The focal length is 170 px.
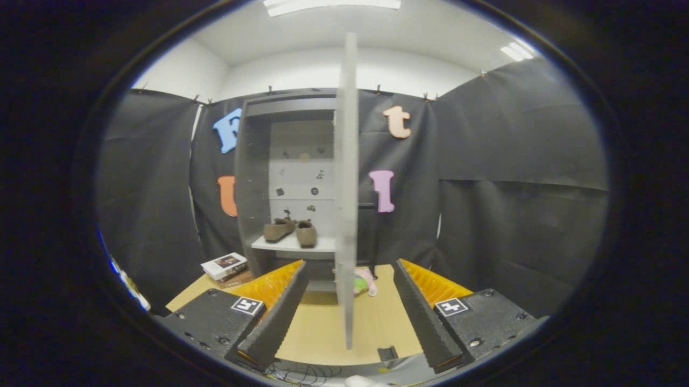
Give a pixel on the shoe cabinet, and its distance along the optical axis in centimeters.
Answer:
[288,177], 80.7 centimeters

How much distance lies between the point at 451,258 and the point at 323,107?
4.197 ft

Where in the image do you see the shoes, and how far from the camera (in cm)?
(274, 231), 61.7 cm

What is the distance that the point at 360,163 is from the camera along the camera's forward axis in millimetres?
1109

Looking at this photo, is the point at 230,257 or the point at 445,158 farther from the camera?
the point at 445,158

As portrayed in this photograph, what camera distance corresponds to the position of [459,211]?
0.97 meters

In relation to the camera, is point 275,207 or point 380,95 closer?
point 275,207

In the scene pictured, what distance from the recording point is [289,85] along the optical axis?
1001 mm

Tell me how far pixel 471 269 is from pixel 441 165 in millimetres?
859

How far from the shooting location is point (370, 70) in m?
1.05

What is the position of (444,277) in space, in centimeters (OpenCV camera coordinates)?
(71.9, 70.9, 102.0)

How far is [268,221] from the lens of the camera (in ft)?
2.54

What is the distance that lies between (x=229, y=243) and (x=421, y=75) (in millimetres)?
2189

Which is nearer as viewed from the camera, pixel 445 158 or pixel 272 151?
pixel 272 151

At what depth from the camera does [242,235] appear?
1.747 ft

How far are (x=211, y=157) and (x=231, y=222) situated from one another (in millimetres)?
574

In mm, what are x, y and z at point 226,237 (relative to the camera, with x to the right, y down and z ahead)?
(-856, 340, 948)

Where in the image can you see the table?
[323,328]

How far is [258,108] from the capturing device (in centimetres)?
49.3

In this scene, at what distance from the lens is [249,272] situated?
0.75m
